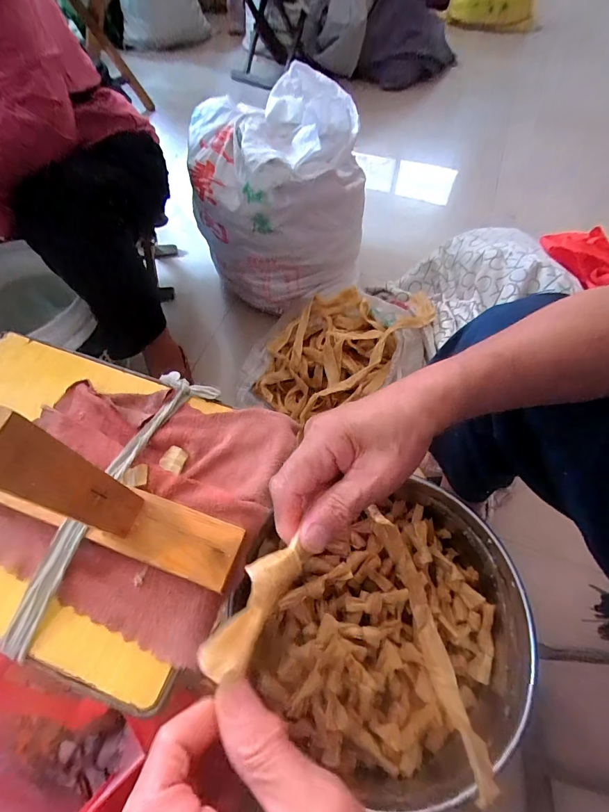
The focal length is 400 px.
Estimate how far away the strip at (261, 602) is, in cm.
21.2
